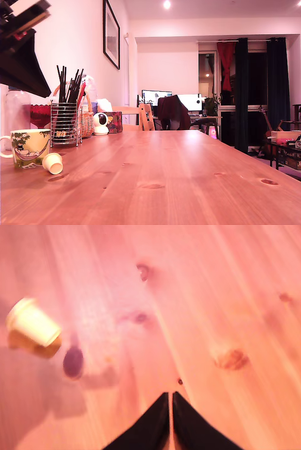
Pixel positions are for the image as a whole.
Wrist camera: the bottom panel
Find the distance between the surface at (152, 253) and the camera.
Around 14.3 inches.

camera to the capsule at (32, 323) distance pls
The capsule at (32, 323) sits about 10.3 inches away.

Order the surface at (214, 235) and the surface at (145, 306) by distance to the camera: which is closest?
The surface at (145, 306) is nearer the lens.

